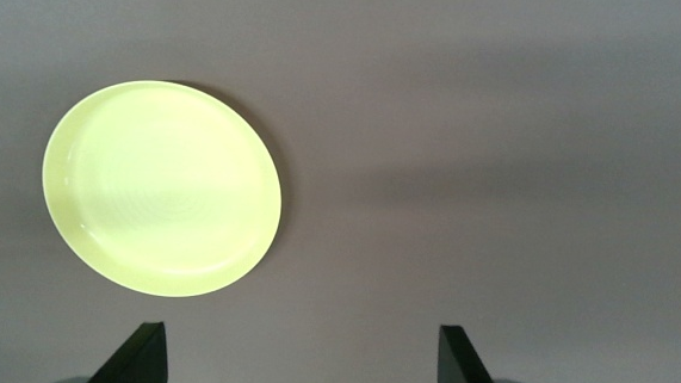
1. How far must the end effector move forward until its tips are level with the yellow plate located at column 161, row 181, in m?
around 0.217 m
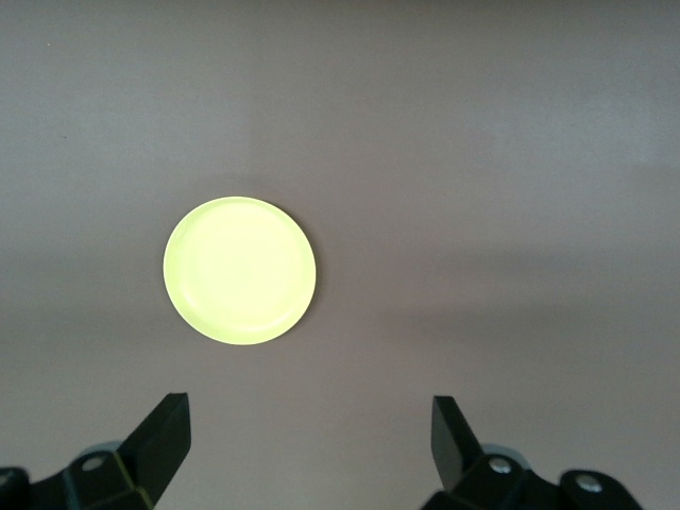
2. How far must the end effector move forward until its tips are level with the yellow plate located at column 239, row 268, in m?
around 0.354 m
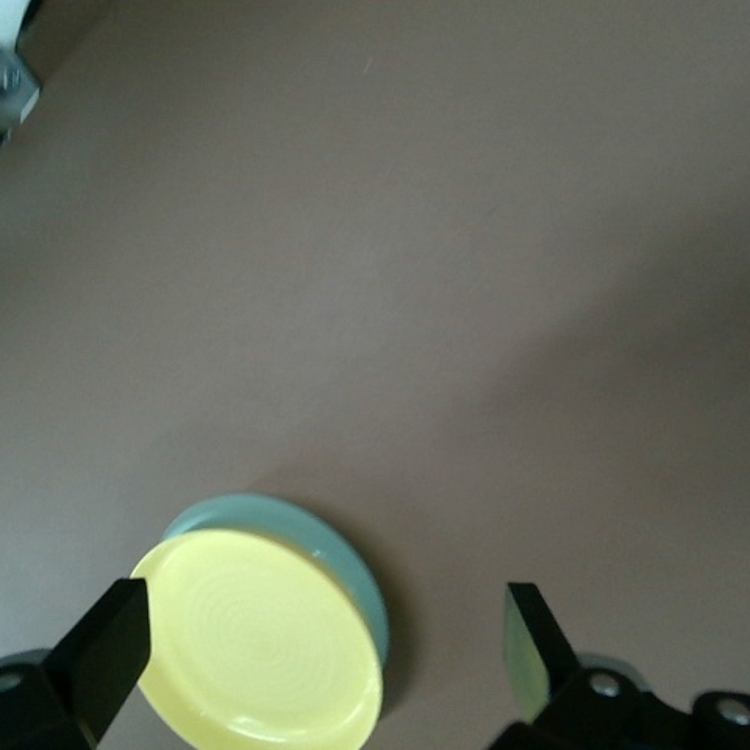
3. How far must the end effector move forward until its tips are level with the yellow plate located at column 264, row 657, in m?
around 0.222 m
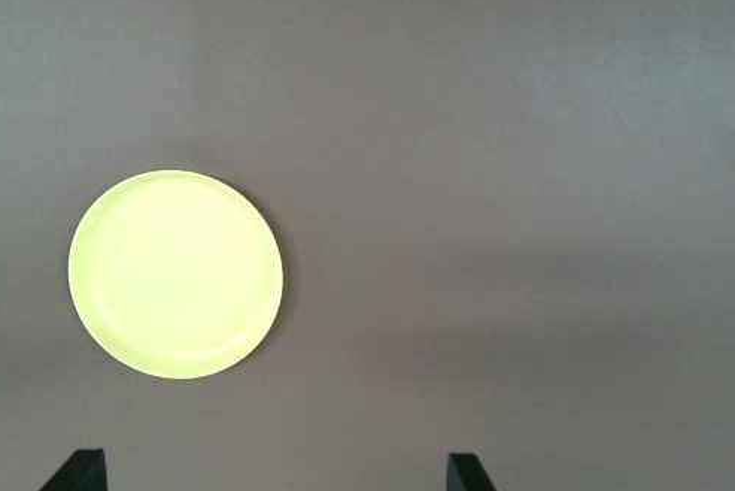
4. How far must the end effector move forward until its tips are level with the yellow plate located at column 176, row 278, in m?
around 0.353 m
